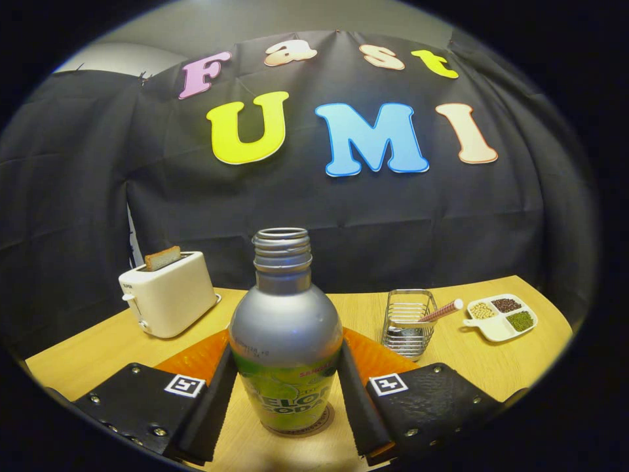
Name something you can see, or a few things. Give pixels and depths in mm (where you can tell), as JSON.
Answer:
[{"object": "toaster", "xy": [167, 301], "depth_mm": 344}, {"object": "coaster", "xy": [324, 420]}, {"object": "wire rack", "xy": [407, 322]}, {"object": "divided dish", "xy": [500, 316]}, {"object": "bottle", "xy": [285, 341], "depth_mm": 87}]

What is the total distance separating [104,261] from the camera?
22.35 inches

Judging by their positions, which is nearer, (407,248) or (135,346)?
(135,346)

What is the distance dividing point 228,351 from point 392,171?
0.63 m

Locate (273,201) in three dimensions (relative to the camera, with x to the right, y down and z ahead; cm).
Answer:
(-12.4, -12.2, 64.6)

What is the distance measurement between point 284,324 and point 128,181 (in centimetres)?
112.3

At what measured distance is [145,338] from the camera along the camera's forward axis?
300 millimetres

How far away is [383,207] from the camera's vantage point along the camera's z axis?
59.8cm

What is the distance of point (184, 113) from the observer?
2.105ft

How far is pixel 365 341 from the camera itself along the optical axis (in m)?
0.11

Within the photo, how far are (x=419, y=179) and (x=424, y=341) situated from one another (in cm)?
50.5

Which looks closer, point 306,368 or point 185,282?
point 306,368

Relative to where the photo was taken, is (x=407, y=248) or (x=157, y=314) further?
(x=407, y=248)

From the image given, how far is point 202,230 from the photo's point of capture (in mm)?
699

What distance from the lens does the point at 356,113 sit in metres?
0.56

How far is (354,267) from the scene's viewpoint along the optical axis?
637 mm

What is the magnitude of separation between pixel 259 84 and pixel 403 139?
56.3 cm

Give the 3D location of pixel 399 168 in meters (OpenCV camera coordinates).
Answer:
(0.254, -0.227, 0.574)
